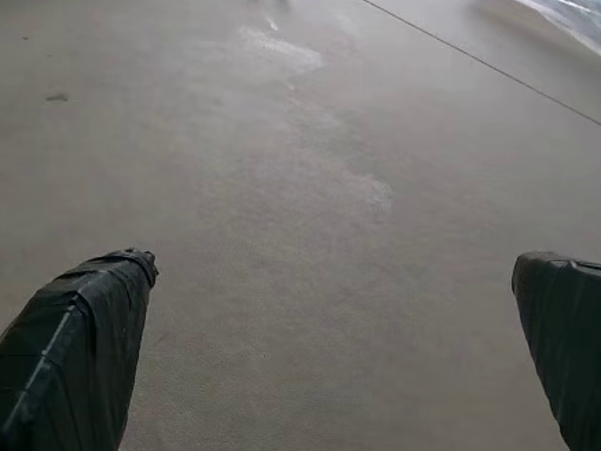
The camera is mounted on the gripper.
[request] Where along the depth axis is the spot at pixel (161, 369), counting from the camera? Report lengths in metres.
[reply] 0.138 m.
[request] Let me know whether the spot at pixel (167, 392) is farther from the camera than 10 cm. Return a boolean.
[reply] True
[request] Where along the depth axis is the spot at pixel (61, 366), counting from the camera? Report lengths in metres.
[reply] 0.063 m.
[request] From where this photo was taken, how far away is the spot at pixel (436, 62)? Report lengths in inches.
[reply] 11.0 in.
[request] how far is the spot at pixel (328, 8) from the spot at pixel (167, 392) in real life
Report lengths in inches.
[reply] 9.5 in.
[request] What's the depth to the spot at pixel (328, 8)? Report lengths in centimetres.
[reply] 30.5 cm.
